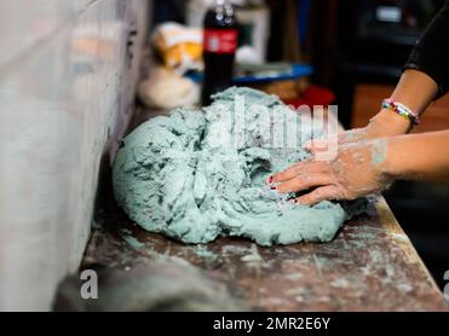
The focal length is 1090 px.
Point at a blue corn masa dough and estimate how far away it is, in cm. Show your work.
Location: (223, 174)
Edge pixels: (116, 162), (366, 201)
Apparent size = sqrt((366 - 116)**2 + (201 - 162)**2) = 253 px
Real size ~ 38.3 cm
Distance = focal length * real size / apparent size = 1090 * 38.3 / 253 = 165.0 cm
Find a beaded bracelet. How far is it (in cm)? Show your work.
Location: (402, 111)
Edge pixels: (384, 100), (419, 122)
Apparent size = sqrt((419 - 384)**2 + (122 - 100)**2) = 41 px
Real size ~ 7.0 cm
Distance = focal length * real size / apparent size = 1090 * 7.0 / 41 = 186.1 cm
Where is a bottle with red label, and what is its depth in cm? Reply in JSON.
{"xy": [219, 44], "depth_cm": 240.5}
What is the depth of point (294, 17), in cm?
312.8
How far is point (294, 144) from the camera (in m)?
1.819
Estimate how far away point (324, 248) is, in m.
1.605
